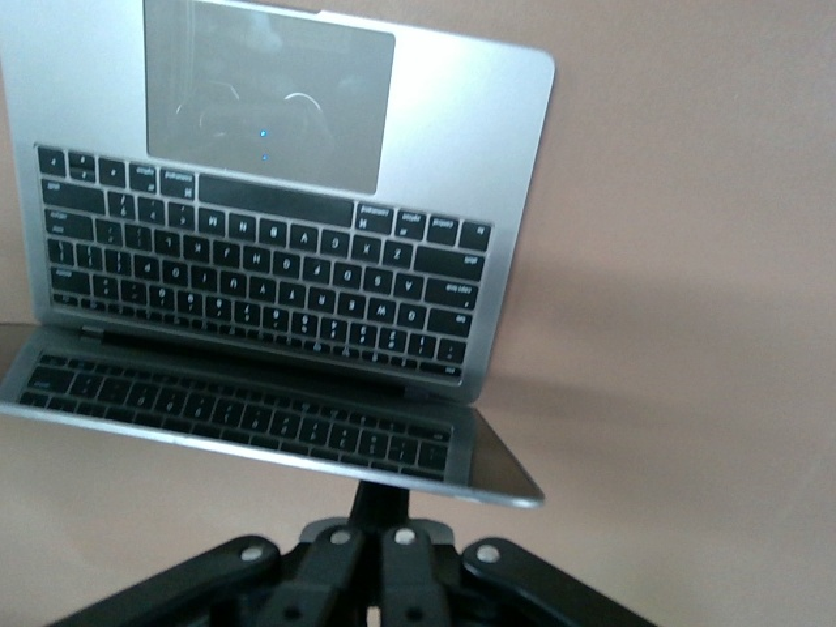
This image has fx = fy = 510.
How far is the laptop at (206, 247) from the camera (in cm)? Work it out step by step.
Real span ≈ 30.5 cm
Endpoints: (25, 242), (511, 257)
Apparent span = √((511 - 25)² + (257 - 242)²) = 486 px
Depth = focal length × real span / apparent span = 510 × 30.5 / 486 = 32.0 cm
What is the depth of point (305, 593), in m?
0.09
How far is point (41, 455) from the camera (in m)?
0.38
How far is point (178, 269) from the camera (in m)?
0.32
